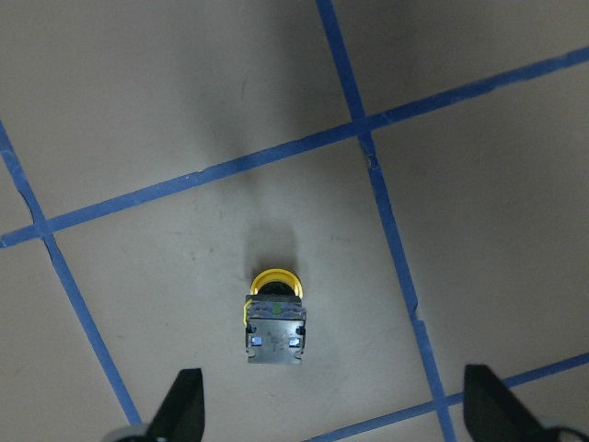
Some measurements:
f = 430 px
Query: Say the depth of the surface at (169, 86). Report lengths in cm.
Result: 29.1
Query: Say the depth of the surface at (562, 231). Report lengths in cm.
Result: 32.7
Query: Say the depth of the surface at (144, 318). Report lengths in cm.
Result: 32.8
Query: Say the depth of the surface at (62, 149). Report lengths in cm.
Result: 29.7
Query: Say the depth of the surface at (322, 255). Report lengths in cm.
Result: 32.3
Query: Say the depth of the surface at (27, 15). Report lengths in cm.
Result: 27.8
